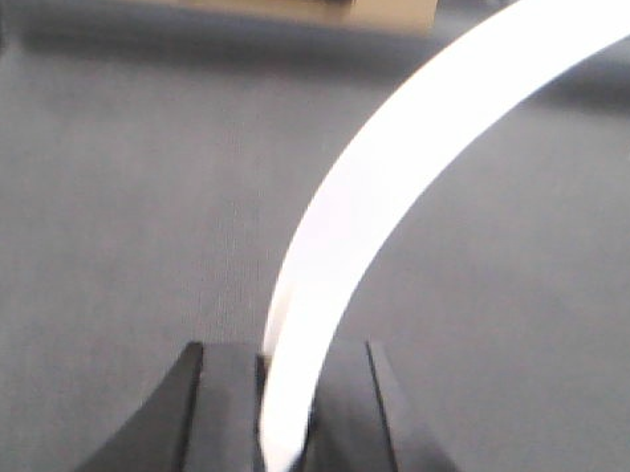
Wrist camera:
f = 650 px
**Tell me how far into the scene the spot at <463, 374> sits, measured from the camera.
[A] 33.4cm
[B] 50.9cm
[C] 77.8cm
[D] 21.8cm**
B

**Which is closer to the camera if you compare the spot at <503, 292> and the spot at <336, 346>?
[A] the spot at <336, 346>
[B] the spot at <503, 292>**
A

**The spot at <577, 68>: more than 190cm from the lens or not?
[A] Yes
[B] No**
B

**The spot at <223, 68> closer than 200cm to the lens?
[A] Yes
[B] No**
A

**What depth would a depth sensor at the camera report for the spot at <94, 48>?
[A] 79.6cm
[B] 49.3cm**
A

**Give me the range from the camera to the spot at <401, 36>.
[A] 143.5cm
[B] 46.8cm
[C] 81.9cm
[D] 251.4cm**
C

